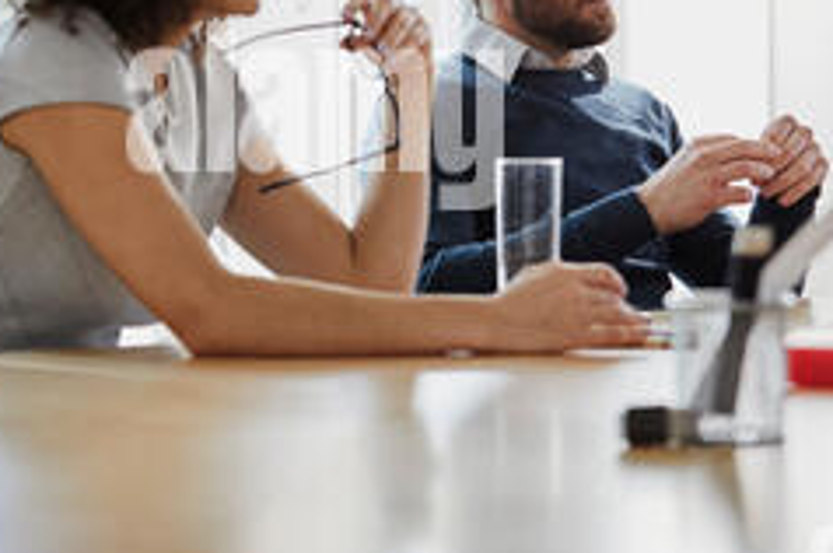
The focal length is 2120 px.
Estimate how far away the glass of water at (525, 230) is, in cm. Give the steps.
Edge pixels: (507, 157), (507, 287)
Physical size: about 12.9 cm
Apparent size = 287 - 157 = 130 px
Depth = focal length * physical size / apparent size = 2120 * 12.9 / 130 = 210.4 cm
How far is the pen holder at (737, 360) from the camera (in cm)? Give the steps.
Edge pixels: (723, 292), (723, 445)
Physical size: about 9.9 cm
Apparent size = 445 - 292 = 153 px
Depth = focal length * physical size / apparent size = 2120 * 9.9 / 153 = 137.2 cm
